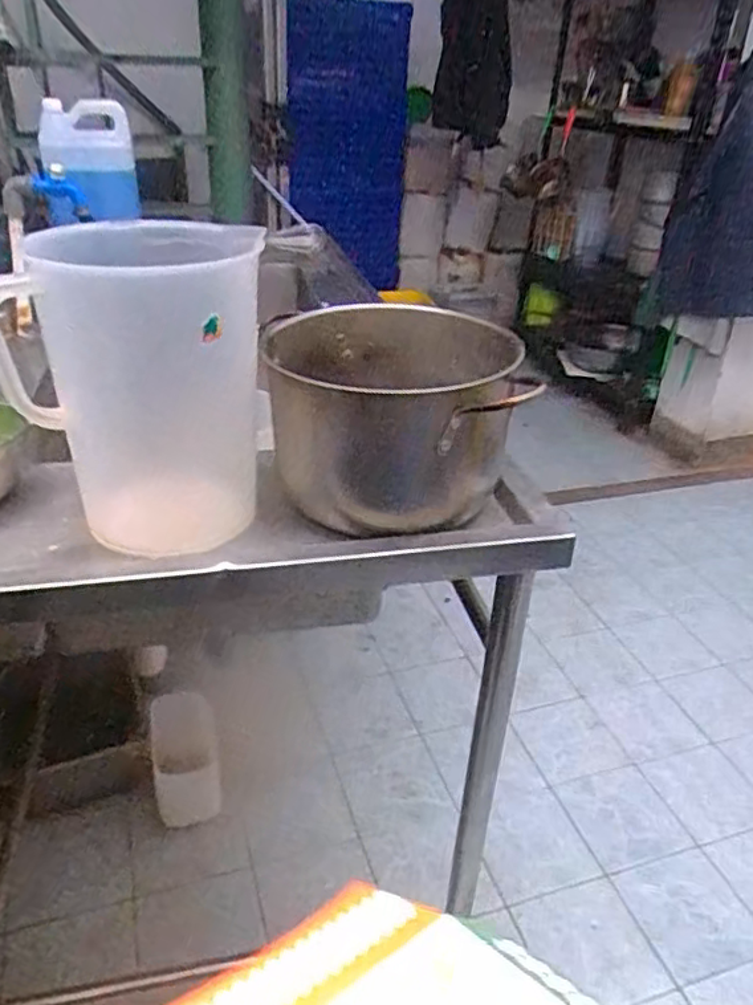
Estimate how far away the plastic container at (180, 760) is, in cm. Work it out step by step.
Opposite edges: (179, 691), (191, 827)
Physical size ~ 26.0 cm
Size in pixels = sqrt((191 - 179)**2 + (827 - 691)**2) = 137 px
Focal length ~ 740 px
Depth = focal length * physical size / size in pixels = 740 * 26.0 / 137 = 140.4 cm
